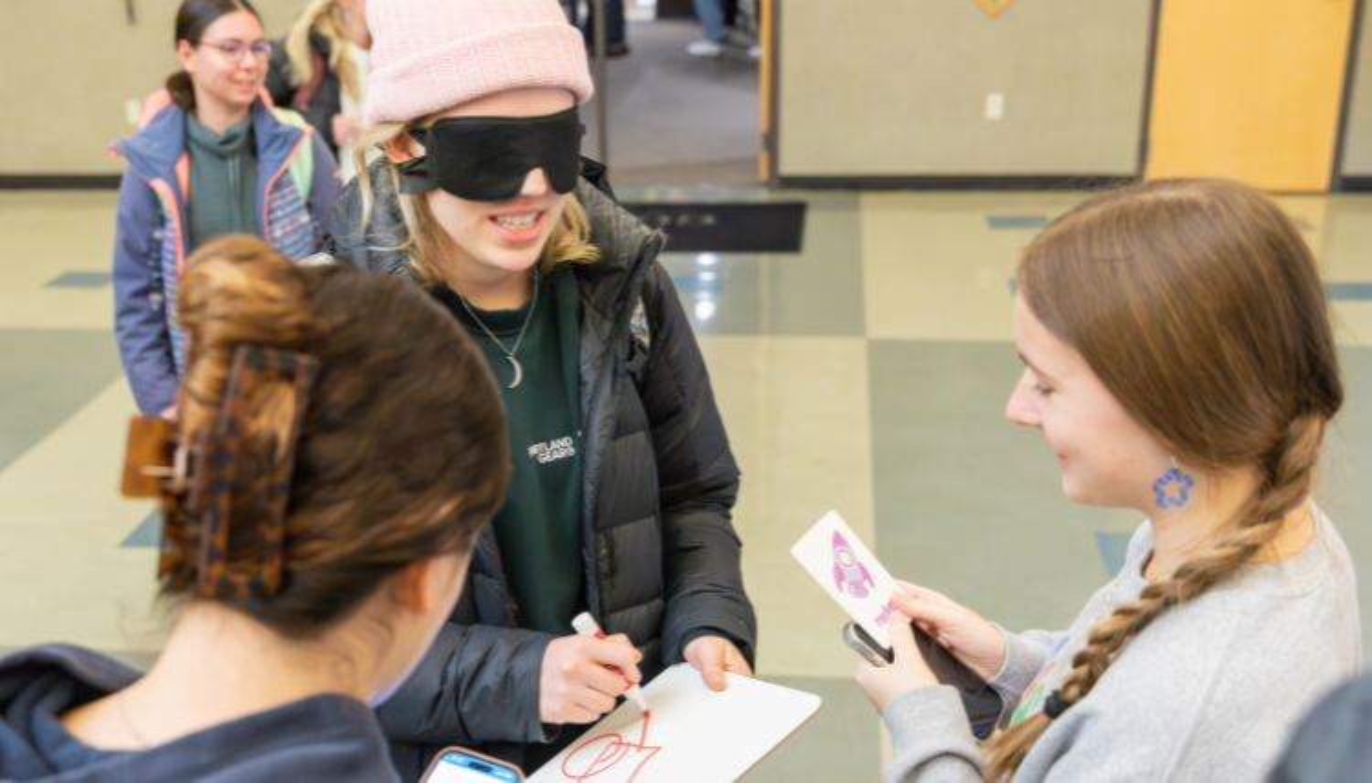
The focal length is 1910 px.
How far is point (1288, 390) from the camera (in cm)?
104.7
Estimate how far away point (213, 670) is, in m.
0.897
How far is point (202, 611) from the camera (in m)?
0.904
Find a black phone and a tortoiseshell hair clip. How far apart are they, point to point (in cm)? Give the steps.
Black phone: pixel (941, 668), depth: about 124.4 cm
Tortoiseshell hair clip: pixel (214, 476), depth: about 86.2 cm
Offset in the image plane: about 40.4 cm
Depth offset = 124.4 - 86.2 = 38.2 cm
Straight-line distance = sqrt(offset in the image plane^2 + depth offset^2) = sqrt(40.4^2 + 38.2^2) = 55.6 cm
